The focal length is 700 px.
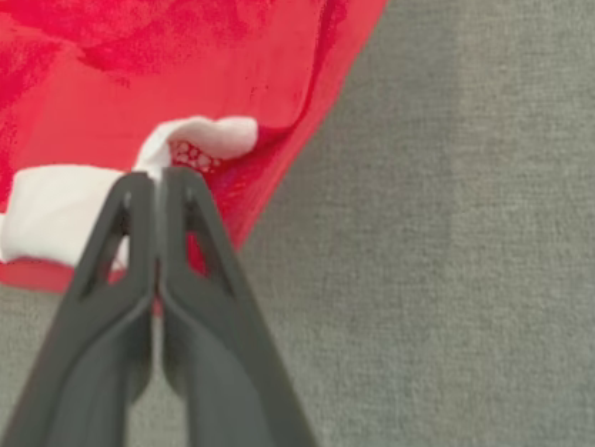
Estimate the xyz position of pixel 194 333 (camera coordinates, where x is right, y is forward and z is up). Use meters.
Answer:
(-0.011, 0.079, -0.012)

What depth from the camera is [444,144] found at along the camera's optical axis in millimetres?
240

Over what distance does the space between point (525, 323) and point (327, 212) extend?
0.065 m

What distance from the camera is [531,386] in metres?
0.226

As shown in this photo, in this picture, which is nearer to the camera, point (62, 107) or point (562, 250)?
point (62, 107)

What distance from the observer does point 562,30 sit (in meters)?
0.240

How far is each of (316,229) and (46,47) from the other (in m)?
0.109

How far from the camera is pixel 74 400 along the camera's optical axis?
2.68 inches

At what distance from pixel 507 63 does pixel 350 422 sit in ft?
0.404

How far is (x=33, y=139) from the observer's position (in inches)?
8.14

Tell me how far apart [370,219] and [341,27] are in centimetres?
7.8

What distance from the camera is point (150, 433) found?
24.9 cm

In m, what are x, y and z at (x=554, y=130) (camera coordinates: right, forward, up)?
(0.076, 0.234, 0.029)

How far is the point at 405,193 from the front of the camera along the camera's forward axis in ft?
0.785

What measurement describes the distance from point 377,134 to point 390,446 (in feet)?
0.316

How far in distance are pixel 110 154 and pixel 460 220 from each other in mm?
110

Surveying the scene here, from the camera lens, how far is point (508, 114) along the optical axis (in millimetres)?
238

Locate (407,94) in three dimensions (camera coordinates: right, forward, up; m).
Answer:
(0.036, 0.245, 0.043)

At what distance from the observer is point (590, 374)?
8.80 inches
